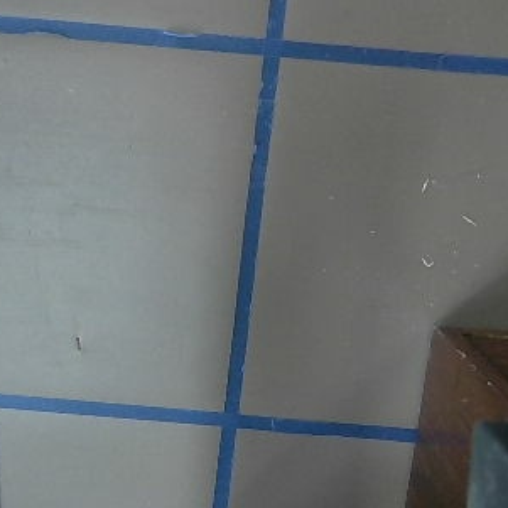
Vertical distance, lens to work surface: 47.4 cm
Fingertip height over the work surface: 32.8 cm
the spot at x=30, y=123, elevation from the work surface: 0.0 cm
